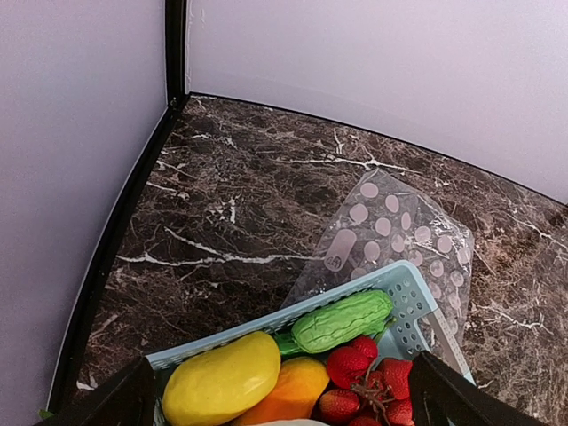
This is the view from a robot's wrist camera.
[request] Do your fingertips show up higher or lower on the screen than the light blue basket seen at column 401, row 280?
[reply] lower
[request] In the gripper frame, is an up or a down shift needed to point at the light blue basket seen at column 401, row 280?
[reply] down
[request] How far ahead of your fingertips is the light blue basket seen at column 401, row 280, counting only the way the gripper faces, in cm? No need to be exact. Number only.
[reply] 19
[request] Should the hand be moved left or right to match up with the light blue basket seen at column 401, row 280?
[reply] right
